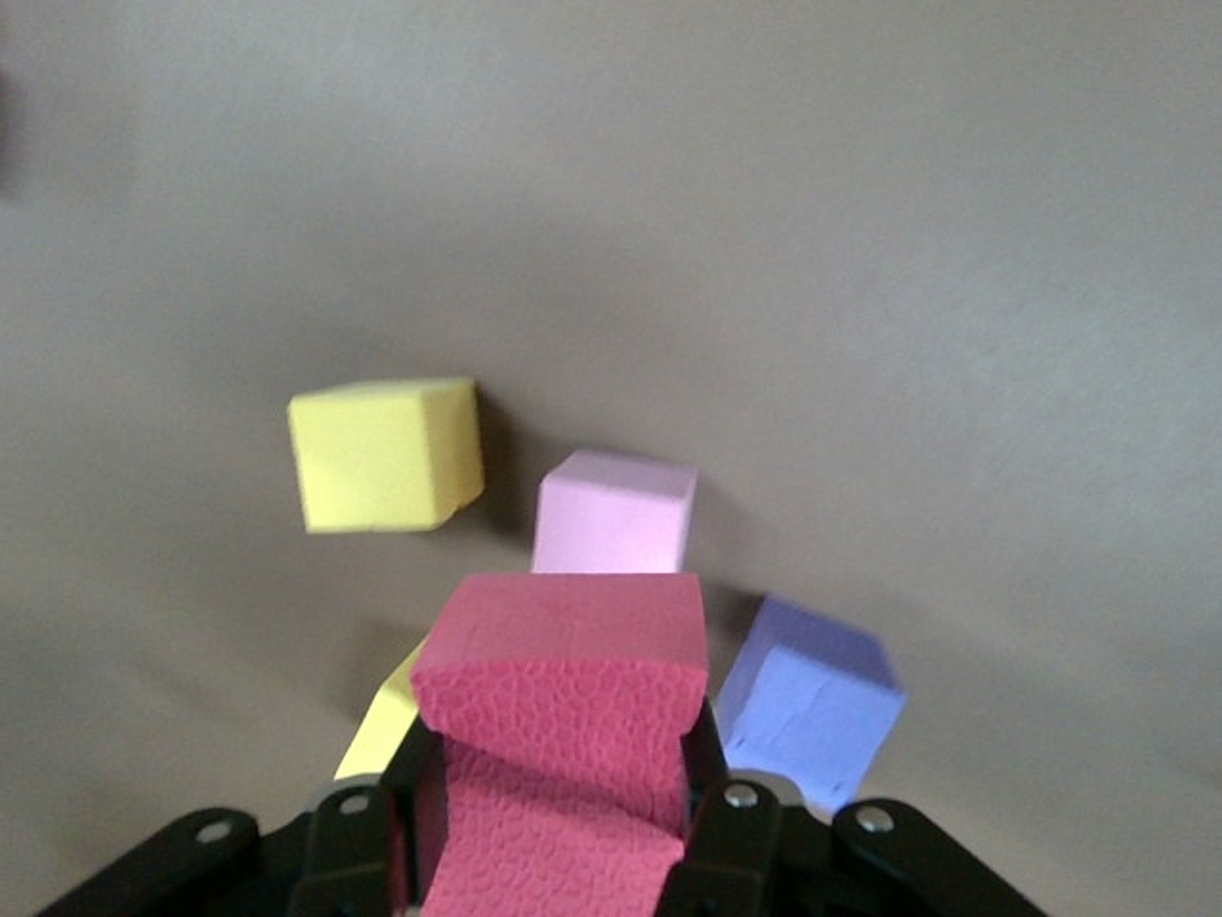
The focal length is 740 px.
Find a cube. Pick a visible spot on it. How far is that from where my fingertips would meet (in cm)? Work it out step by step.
Where the fingertips would meet: at (566, 730), depth: about 16.4 cm
Cube: at (388, 449), depth: about 31.4 cm
Ahead = object depth - fingertip depth = 31.4 - 16.4 = 15.0 cm
Right of the fingertips: about -8.5 cm
Down from the fingertips: about -6.5 cm
Distance = sqrt(ahead^2 + right^2 + down^2) = sqrt(15.0^2 + (-8.5)^2 + (-6.5)^2) = 18.4 cm
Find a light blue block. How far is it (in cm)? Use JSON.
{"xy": [812, 692], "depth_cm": 30.8}
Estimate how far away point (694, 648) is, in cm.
14.8
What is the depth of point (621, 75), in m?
0.325
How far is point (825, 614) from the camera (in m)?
0.361
